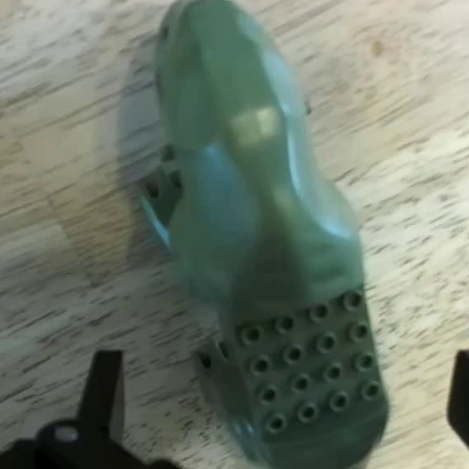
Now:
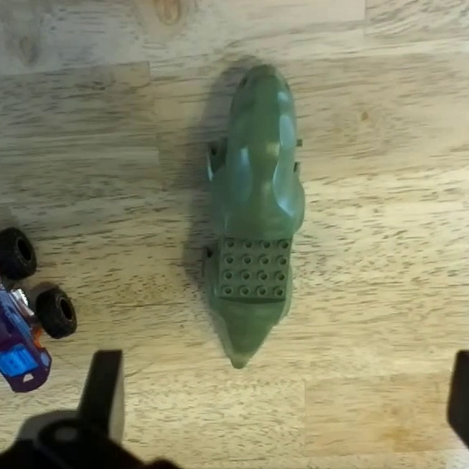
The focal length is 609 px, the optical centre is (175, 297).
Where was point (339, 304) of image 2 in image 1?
[435, 365]
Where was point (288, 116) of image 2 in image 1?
[274, 55]
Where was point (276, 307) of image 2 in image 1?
[375, 420]
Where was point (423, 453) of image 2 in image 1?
out of view
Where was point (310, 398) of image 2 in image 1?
out of view
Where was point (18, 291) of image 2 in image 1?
out of view
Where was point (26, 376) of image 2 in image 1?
out of view
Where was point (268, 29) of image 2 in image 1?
out of view
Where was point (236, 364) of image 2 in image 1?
out of view
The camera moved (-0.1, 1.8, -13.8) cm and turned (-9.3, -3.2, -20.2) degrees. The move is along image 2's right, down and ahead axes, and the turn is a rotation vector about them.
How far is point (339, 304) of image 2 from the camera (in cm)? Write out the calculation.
Match in image 1: (435, 365)
Lens distortion: small
Corrected for the turn = (435, 365) rotated by (9.3, 3.2, 20.2) degrees = (448, 360)
Disparity in x = 448 − 339 = 109 px
Pixels from centre = 448 − 175 = 273 px
Depth = (focal length × move right − pixels from centre × move ahead) ÷ disparity = (609 × (-0.1) − 273 × (-13.8)) ÷ 109 = (-60.9 − (-3767.4)) ÷ 109 = 3706.5 ÷ 109 = 34.0 cm
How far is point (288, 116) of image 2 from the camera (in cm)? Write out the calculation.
Match in image 1: (274, 55)
Lens distortion: small
Corrected for the turn = (274, 55) rotated by (9.3, 3.2, 20.2) degrees = (421, -9)
Disparity in x = 421 − 288 = 133 px
Pixels from centre = 421 − 175 = 246 px
Depth = (focal length × move right − pixels from centre × move ahead) ÷ disparity = (609 × (-0.1) − 246 × (-13.8)) ÷ 133 = (-60.9 − (-3394.8)) ÷ 133 = 3333.9 ÷ 133 = 25.1 cm
